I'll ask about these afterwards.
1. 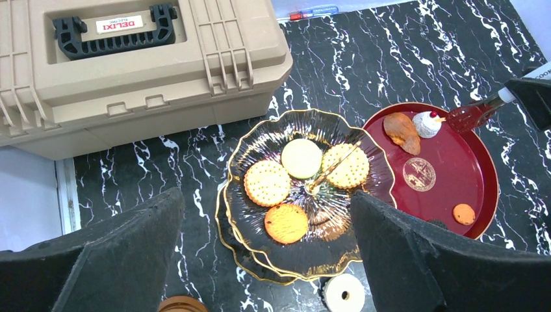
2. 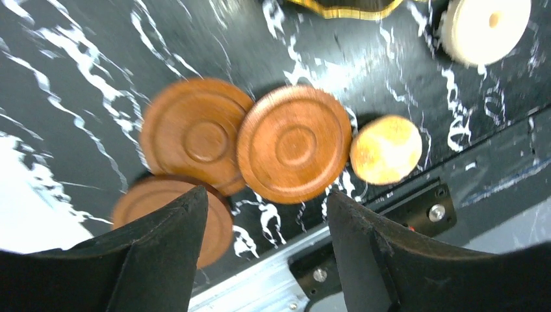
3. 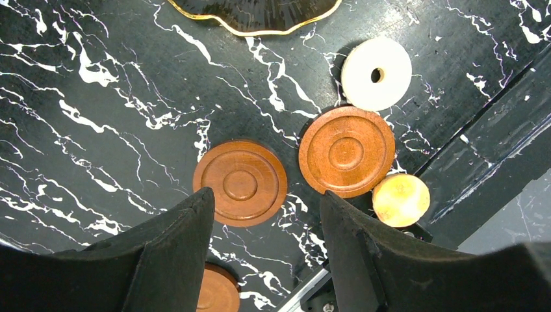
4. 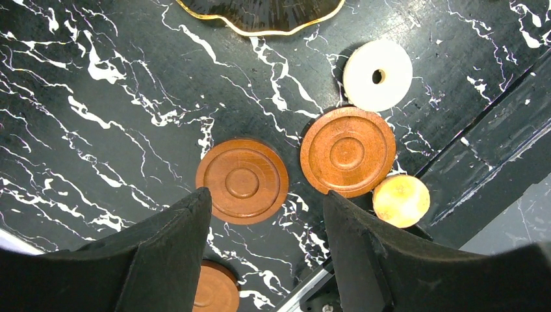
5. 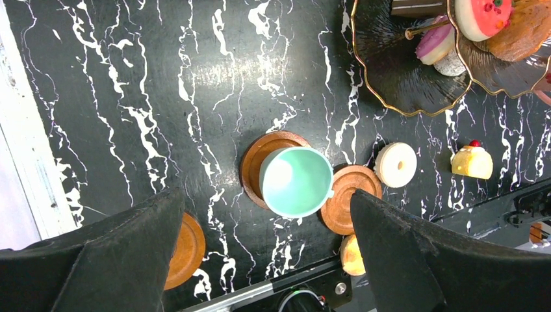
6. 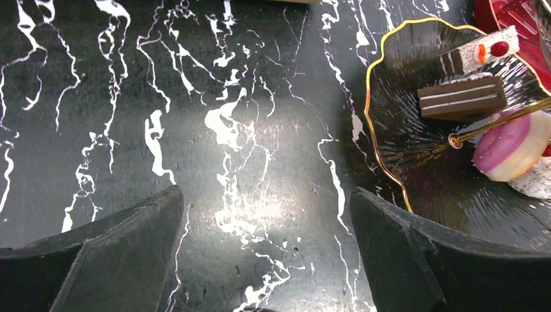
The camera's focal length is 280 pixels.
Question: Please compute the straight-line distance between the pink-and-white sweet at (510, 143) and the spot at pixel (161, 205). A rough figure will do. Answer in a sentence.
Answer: They're about 0.27m apart.

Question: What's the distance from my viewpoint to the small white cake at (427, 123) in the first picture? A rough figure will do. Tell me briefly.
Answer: 0.57m from the camera.

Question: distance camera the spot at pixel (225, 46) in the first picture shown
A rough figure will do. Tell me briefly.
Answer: Approximately 0.37m.

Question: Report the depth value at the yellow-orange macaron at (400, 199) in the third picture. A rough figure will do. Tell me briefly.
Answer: 0.31m.

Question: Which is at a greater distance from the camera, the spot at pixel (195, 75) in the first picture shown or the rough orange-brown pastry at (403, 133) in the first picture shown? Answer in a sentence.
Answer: The rough orange-brown pastry at (403, 133) in the first picture shown is deeper.

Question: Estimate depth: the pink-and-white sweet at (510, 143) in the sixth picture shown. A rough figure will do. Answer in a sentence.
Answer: Its depth is about 0.23m.

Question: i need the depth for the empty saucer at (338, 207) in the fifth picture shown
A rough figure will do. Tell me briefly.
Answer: Close to 0.43m.

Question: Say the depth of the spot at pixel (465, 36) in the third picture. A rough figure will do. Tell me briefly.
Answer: Estimated at 0.29m.

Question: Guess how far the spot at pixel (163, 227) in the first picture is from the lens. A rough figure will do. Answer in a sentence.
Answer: That's 0.12m.

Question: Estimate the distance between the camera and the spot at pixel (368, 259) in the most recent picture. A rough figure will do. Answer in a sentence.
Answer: It's 0.12m away.

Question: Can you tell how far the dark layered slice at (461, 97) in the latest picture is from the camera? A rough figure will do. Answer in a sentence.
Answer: I'd estimate 0.27m.

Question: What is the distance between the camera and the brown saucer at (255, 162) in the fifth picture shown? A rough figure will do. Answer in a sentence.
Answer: The depth is 0.36m.

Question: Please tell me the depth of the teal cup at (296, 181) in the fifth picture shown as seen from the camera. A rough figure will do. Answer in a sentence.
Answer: I'd say 0.38m.

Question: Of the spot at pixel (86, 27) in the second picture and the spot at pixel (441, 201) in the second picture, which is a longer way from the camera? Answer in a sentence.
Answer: The spot at pixel (441, 201) in the second picture, it's more distant.

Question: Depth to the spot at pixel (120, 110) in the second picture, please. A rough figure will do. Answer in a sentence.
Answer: It's 0.24m away.

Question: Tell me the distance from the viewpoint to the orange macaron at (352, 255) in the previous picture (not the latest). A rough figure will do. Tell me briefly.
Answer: Around 0.42m.

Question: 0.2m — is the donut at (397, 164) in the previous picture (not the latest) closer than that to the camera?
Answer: nope

